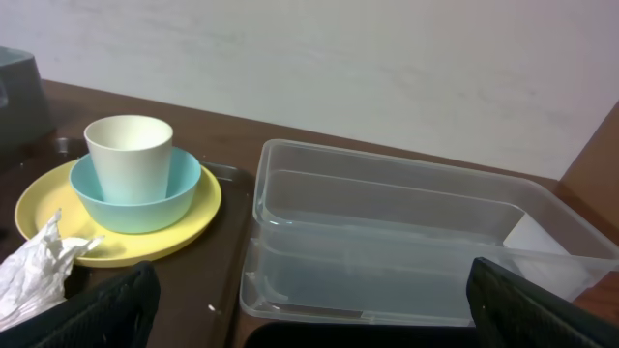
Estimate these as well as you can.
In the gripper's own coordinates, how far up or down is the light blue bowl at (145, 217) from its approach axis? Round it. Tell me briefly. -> It's 9cm down in the gripper's frame.
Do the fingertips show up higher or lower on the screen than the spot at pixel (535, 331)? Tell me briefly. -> The fingertips are higher in the image.
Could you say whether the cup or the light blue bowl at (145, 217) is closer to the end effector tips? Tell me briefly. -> Closer one's the light blue bowl.
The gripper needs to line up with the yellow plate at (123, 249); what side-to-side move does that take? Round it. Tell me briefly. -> Best guess: 17cm left.
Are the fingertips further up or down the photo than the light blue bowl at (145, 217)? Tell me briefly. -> In the photo, the fingertips appear further down.
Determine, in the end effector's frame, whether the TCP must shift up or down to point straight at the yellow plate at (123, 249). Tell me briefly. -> You'd move down.
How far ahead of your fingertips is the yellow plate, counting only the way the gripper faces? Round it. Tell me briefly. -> 16cm.
